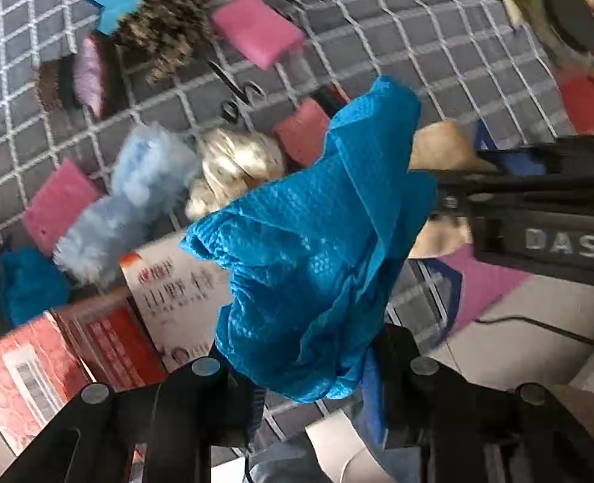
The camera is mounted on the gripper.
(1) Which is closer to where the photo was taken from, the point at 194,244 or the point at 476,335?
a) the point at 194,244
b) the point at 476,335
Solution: a)
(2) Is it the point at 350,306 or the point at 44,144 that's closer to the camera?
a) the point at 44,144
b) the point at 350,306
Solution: b)
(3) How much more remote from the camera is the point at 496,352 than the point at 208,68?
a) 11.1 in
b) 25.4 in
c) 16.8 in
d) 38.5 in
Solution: b)
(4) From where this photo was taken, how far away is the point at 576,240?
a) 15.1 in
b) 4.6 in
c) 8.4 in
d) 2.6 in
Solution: d)
